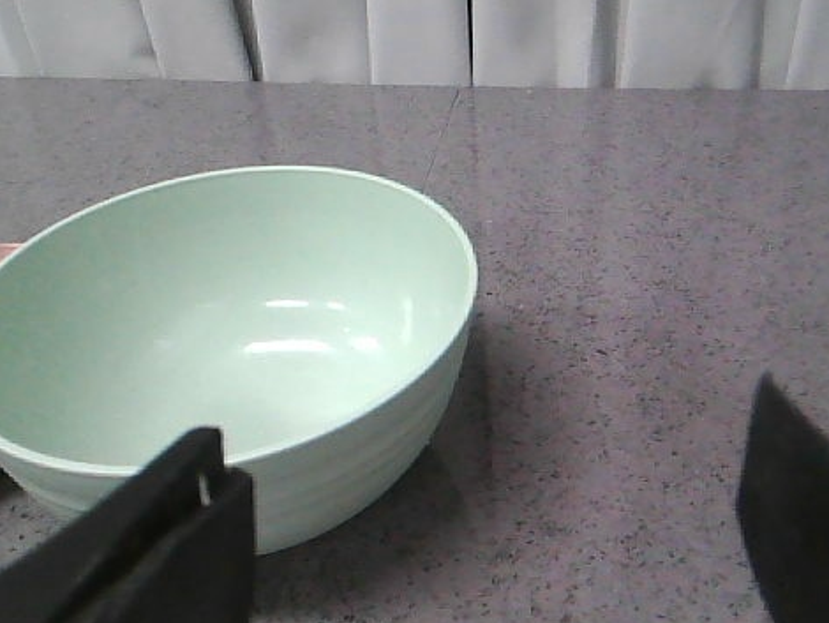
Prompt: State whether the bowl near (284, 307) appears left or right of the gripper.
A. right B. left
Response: B

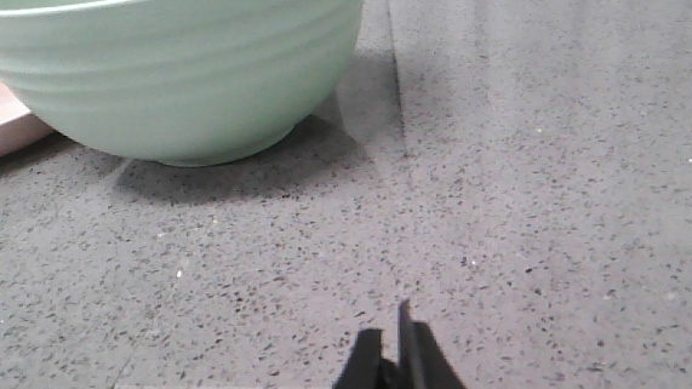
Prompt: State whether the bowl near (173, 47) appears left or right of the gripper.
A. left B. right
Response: A

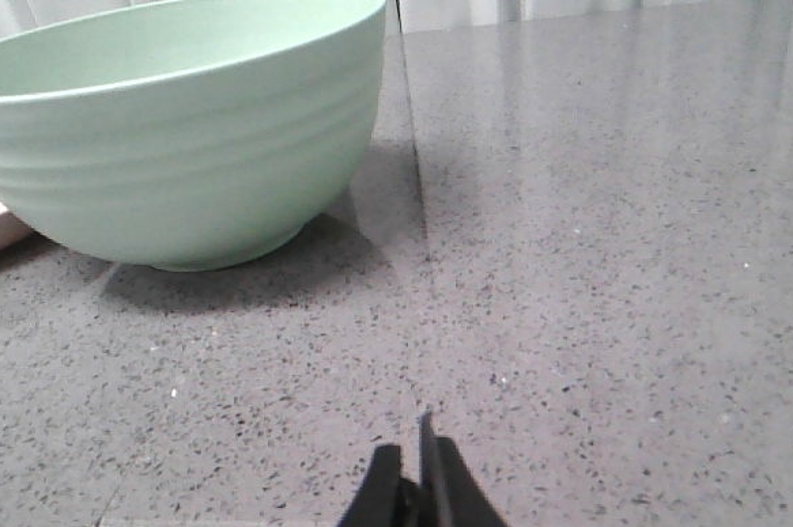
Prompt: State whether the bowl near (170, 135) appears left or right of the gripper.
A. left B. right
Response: A

